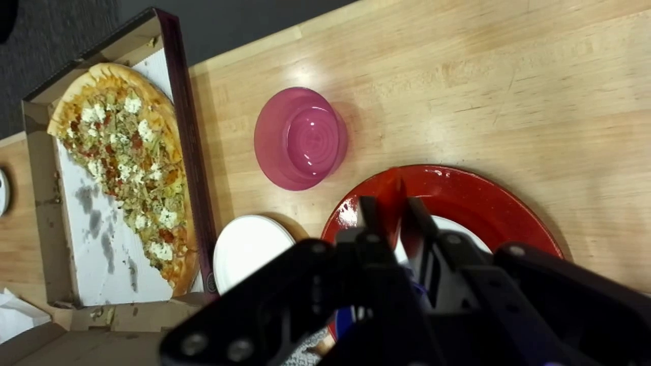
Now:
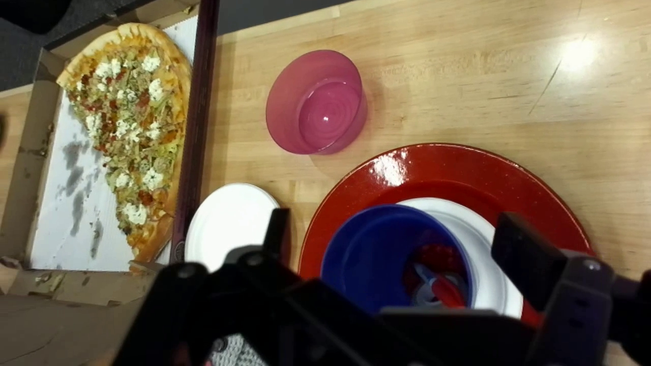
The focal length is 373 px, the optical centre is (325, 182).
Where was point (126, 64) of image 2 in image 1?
[109, 107]
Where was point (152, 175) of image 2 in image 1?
[167, 214]
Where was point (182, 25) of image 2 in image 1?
[151, 60]
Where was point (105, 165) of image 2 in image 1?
[119, 208]
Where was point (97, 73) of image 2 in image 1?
[84, 119]
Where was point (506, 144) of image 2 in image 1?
[477, 154]
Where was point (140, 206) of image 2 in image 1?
[164, 244]
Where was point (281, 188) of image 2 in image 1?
[285, 213]
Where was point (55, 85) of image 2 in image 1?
[47, 135]
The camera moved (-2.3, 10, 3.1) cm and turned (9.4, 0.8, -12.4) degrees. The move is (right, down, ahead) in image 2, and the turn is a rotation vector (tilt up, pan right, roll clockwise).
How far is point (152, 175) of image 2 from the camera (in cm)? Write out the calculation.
Same point in image 1: (167, 214)
Lens distortion: small
Without the rotation = (167, 214) rotated by (-9.4, -0.8, 12.4) degrees = (148, 240)
Shift in y = 240 − 175 = 65 px
Pixels from centre = 240 − 182 = 58 px
Depth = (focal length × move down − pixels from centre × move ahead) / shift = (373 × 10 − 58 × 3.1) / 65 = (3730 − 179.8) / 65 = 3550.2 / 65 = 54.6 cm
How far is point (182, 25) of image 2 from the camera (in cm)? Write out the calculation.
Same point in image 1: (151, 60)
Lens distortion: small
Without the rotation = (151, 60) rotated by (-9.4, -0.8, 12.4) degrees = (176, 91)
Shift in y = 91 − 25 = 66 px
Pixels from centre = 91 − 182 = -91 px
Depth = (focal length × move down − pixels from centre × move ahead) / shift = (373 × 10 − (-91) × 3.1) / 66 = (3730 − (-282.1)) / 66 = 4012.1 / 66 = 60.8 cm
